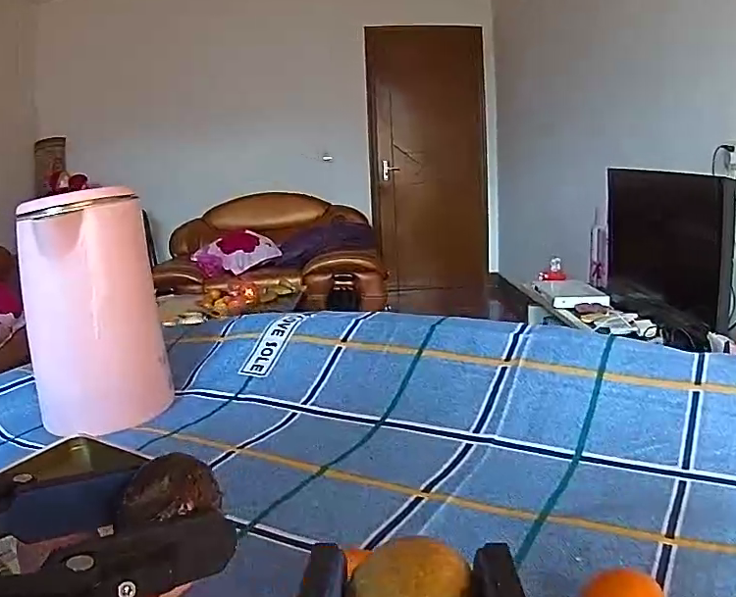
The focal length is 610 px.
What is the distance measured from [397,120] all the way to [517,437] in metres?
4.280

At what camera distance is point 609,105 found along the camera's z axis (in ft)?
8.029

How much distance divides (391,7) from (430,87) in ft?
2.338

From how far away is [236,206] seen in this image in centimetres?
406.9

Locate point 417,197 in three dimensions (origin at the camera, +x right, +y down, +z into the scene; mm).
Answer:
(369, -777, 4570)

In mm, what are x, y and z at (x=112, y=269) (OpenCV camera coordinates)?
(-223, -32, 497)

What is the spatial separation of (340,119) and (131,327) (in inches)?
161.46

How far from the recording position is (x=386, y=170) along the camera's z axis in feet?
14.787

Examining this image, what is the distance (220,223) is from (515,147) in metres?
2.064

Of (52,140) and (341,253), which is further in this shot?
(52,140)

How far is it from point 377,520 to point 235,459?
0.138 metres

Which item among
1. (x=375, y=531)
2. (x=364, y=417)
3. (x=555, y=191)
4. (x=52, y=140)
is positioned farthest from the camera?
(x=52, y=140)

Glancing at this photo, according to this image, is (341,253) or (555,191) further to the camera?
(341,253)

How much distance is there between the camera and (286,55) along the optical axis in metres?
4.252

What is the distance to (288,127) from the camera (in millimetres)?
4354

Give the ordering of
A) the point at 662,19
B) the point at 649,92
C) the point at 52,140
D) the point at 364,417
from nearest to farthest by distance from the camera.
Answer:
the point at 364,417
the point at 662,19
the point at 649,92
the point at 52,140

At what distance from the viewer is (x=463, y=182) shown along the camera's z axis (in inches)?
180.04

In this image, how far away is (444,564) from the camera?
10.0 cm

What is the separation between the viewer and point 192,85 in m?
4.232

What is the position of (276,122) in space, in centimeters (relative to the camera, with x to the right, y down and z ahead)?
(-68.1, -132.6, 433.4)

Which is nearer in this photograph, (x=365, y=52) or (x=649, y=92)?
(x=649, y=92)

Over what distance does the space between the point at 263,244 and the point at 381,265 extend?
2.451 ft

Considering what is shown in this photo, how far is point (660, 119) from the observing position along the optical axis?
200.7cm
